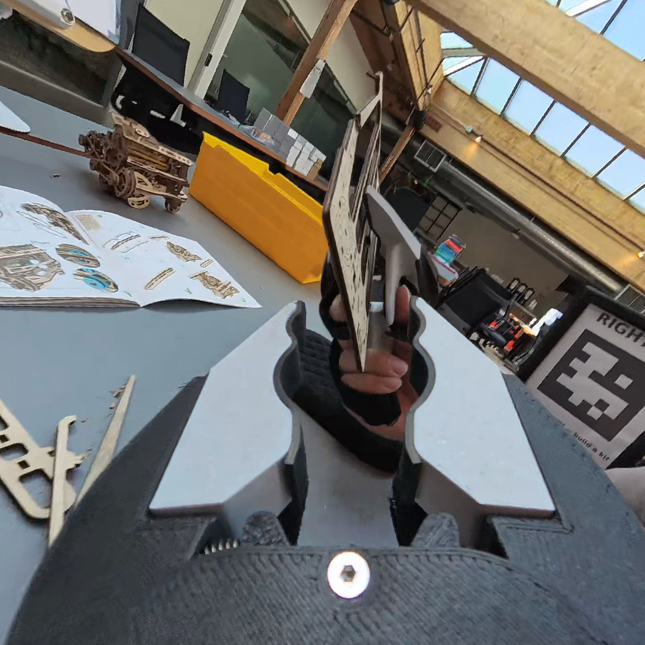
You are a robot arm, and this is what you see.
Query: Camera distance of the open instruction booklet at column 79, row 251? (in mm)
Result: 309
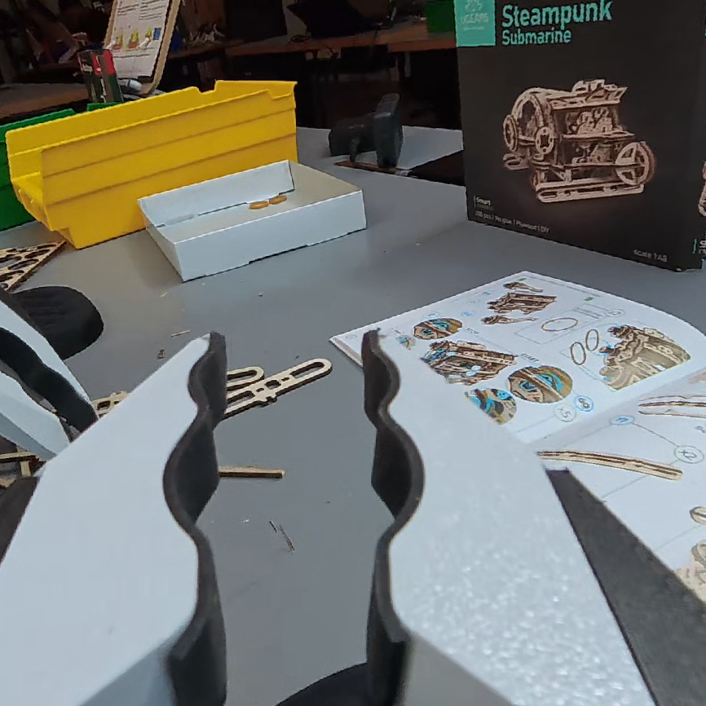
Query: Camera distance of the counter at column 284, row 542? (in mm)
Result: 258
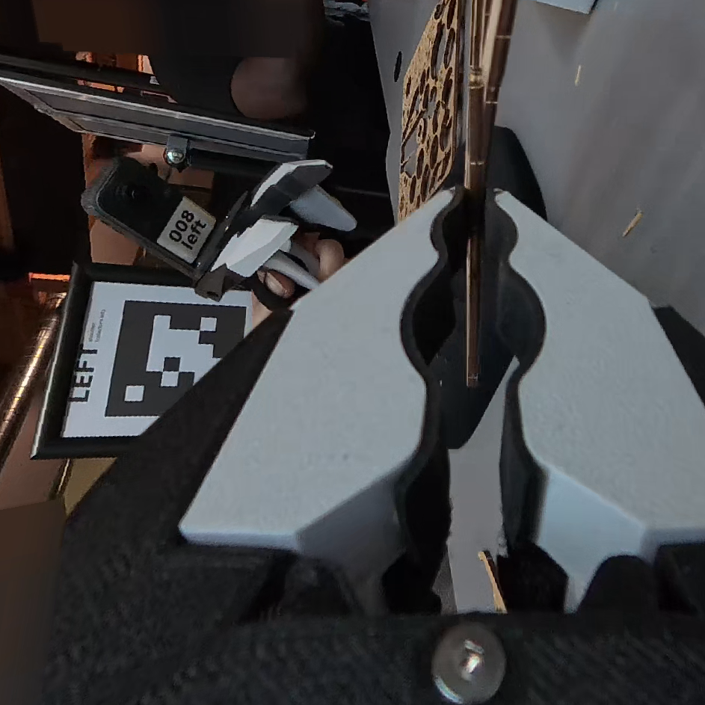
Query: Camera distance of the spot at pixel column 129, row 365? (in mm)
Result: 867
